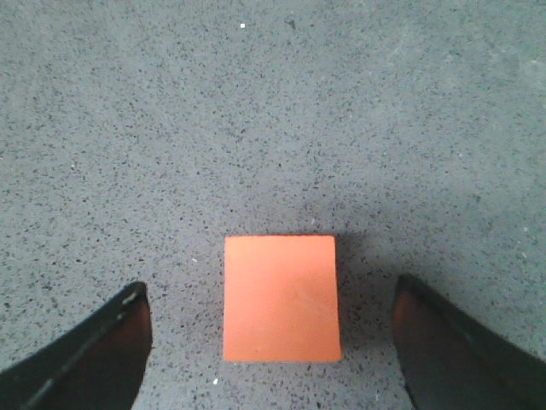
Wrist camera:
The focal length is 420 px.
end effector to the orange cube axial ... 3.1 inches
